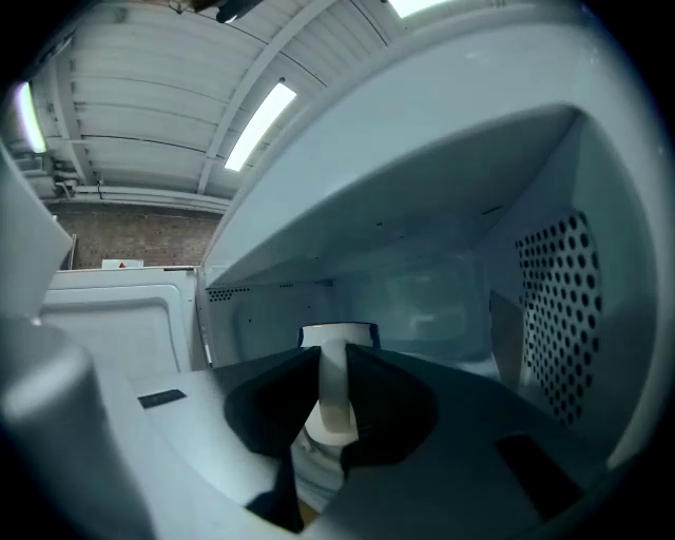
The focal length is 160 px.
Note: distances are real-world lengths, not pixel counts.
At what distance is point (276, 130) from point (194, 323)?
234.4 cm

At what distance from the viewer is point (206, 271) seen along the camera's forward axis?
0.558ft

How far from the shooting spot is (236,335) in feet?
0.646

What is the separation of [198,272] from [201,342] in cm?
9.4

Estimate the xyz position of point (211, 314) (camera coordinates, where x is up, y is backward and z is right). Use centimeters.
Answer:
(-6.3, -17.7, -16.4)

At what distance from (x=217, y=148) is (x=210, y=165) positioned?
1.056ft

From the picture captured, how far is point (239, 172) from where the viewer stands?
2112 millimetres

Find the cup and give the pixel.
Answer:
(339, 339)

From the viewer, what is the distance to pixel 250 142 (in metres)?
1.317

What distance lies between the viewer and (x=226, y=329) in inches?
7.41

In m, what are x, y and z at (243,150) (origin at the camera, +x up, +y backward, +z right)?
(1.299, -1.382, -1.007)

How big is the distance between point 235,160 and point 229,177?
2.932 ft

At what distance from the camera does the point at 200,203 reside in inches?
78.31

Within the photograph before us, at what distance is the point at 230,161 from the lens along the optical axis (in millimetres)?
1479

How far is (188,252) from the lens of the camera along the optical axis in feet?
6.573
